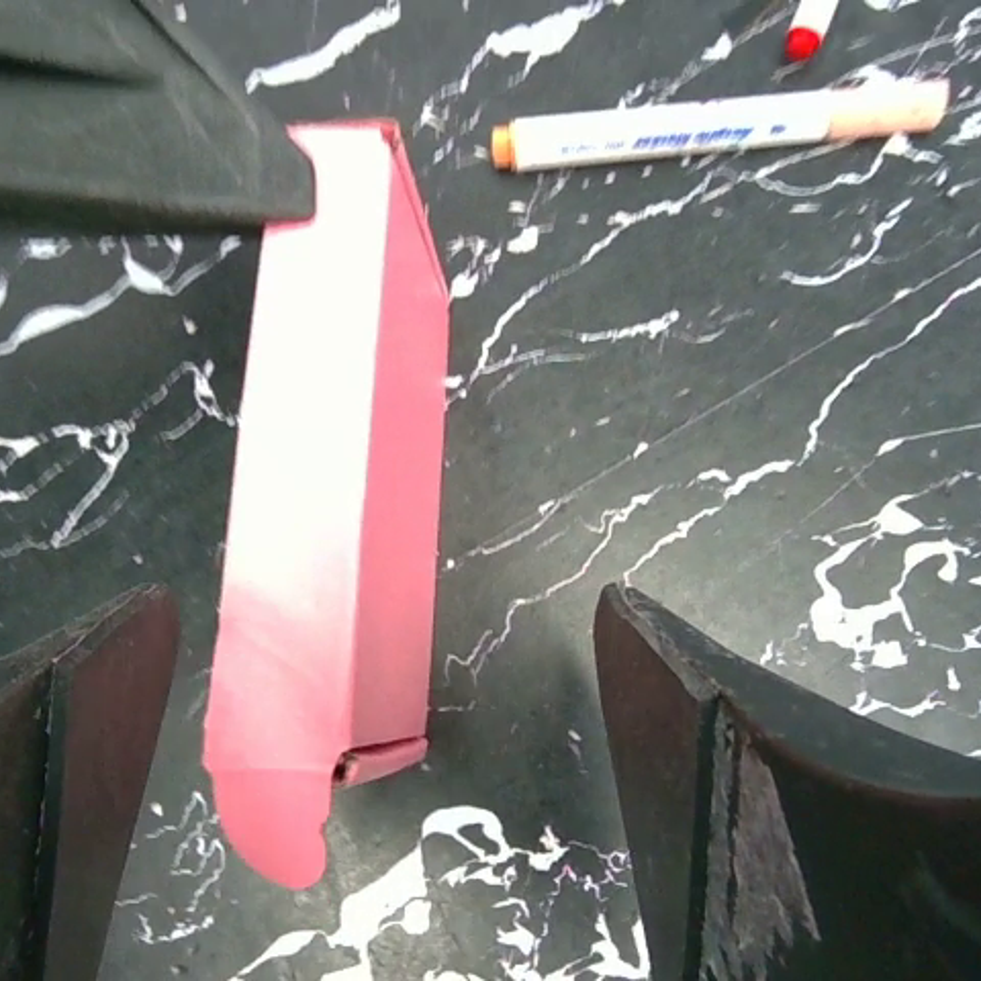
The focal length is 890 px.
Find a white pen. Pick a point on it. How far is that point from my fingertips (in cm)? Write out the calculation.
Where the fingertips would meet: pixel (379, 604), depth ≈ 14.9 cm
White pen: pixel (892, 107), depth ≈ 23.8 cm
Ahead = object depth - fingertip depth = 23.8 - 14.9 = 8.9 cm
Right of the fingertips ≈ 13.4 cm
Down from the fingertips ≈ -12.4 cm
Straight-line distance = √(ahead² + right² + down²) = √(8.9² + 13.4² + (-12.4)²) = 20.3 cm
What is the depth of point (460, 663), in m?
0.231
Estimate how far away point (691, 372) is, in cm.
23.9
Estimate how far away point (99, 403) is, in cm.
26.2
